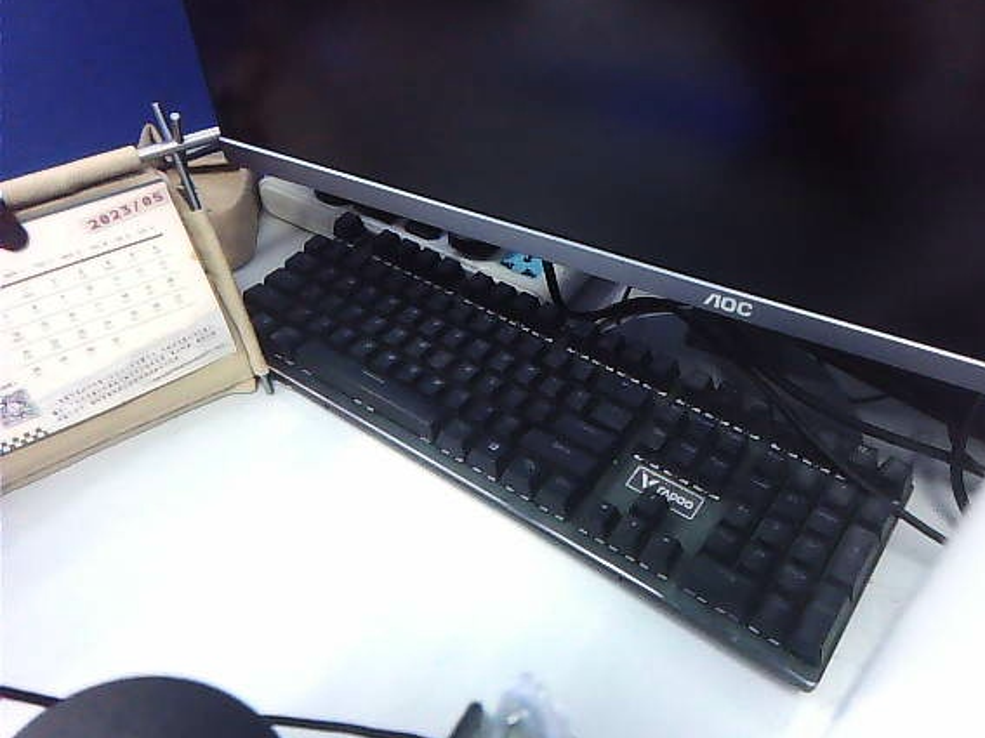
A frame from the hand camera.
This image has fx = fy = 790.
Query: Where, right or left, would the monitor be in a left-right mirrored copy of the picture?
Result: left
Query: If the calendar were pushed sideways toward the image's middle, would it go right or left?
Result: right
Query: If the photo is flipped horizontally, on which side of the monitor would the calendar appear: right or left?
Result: right
